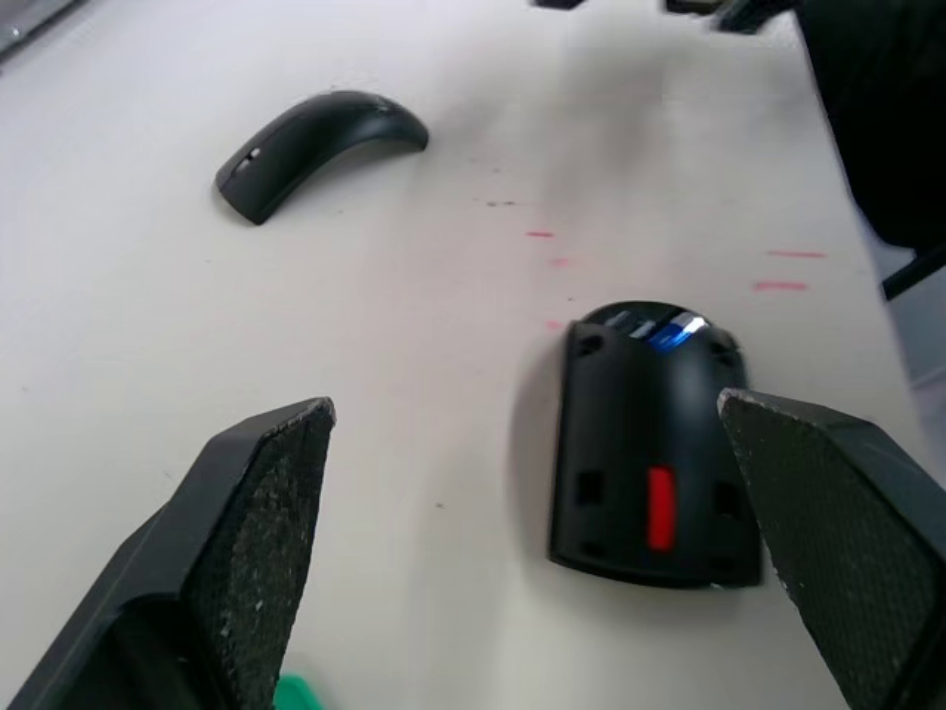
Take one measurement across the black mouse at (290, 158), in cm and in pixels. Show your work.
Actual span ~ 10.1 cm
Edge pixels: (220, 191), (403, 107)
Span in pixels = sqrt((403 - 220)**2 + (191 - 107)**2) = 201 px
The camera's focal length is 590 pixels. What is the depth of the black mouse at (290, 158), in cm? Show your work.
Depth = focal length * actual span / span in pixels = 590 * 10.1 / 201 = 29.6 cm
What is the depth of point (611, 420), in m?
0.164
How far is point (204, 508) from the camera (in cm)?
6.3
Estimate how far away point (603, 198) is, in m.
0.265
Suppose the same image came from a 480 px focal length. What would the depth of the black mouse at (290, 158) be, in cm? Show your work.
Depth = focal length * actual span / span in pixels = 480 * 10.1 / 201 = 24.1 cm
